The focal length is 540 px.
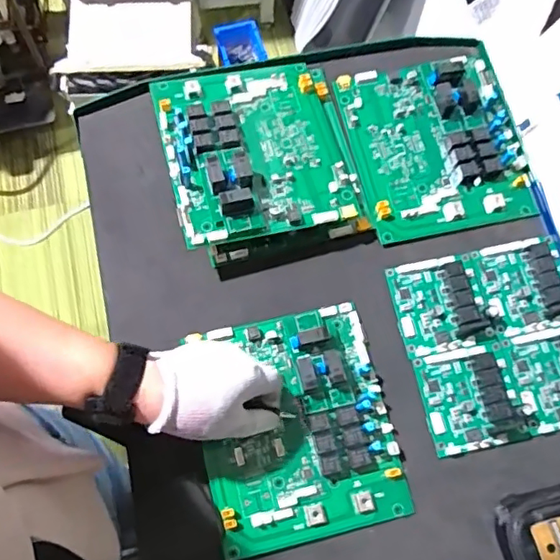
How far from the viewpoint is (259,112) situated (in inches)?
22.78

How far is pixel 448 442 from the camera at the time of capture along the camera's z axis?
496mm

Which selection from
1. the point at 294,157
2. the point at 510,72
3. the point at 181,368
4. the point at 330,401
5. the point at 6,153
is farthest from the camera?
the point at 6,153

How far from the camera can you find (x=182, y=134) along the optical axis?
535 mm

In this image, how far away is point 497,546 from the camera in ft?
1.537

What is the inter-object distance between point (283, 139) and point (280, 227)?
10.2cm

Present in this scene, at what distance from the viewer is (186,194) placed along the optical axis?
52.6cm

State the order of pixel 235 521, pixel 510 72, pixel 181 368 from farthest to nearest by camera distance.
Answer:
1. pixel 510 72
2. pixel 235 521
3. pixel 181 368

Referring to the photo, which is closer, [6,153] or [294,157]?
[294,157]

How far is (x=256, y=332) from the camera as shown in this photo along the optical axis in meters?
0.517

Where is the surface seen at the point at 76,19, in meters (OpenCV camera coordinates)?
(-0.451, -0.568, 1.231)

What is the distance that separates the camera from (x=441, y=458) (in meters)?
0.495

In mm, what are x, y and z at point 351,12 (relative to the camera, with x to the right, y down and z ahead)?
(168, -637, 1367)

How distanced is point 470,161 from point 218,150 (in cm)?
26.4

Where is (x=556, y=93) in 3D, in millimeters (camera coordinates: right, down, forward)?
(442, -296, 913)

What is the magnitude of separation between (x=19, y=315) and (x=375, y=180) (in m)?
0.374

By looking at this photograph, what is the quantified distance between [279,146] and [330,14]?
3.320ft

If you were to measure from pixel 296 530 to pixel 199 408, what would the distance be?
0.156 m

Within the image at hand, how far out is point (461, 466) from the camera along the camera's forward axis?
1.622 ft

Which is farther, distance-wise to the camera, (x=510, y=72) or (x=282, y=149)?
(x=510, y=72)

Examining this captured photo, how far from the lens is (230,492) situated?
0.465m

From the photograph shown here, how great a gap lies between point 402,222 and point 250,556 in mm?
352

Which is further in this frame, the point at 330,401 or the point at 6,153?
the point at 6,153
